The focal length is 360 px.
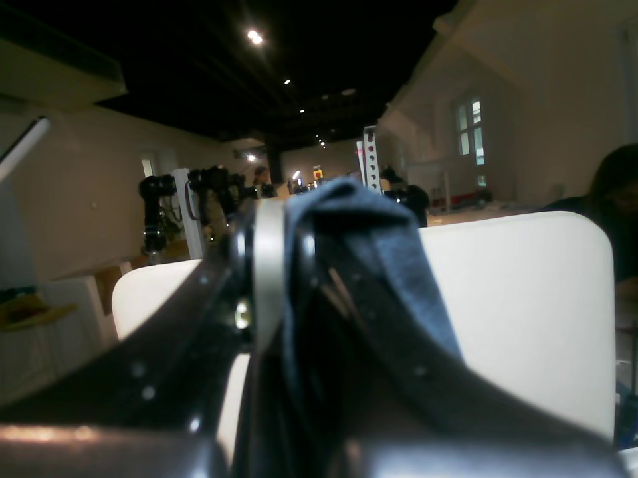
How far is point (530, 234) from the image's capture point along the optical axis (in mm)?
488

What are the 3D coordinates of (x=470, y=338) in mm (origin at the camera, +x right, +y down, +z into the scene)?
(201, 134, 517)

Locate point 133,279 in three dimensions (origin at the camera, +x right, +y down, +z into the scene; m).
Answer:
(-0.298, 0.066, 0.553)

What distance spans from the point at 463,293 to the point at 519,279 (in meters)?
0.069

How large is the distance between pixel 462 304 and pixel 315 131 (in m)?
4.351

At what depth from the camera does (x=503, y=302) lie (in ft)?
1.657

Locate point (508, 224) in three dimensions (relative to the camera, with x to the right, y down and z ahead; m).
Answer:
(0.236, -0.018, 0.489)

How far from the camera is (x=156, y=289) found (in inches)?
21.76

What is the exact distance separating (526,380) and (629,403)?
1.414 feet

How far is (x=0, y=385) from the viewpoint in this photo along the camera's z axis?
2021 millimetres

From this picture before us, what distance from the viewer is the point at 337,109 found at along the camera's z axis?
455.5cm

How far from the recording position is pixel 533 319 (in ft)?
1.659

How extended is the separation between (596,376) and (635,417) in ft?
1.179

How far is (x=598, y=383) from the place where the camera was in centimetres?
51.6

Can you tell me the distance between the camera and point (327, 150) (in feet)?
15.156

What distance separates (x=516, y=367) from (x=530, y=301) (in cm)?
9.4

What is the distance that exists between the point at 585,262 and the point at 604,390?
17.7cm

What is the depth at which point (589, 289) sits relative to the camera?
1.616ft
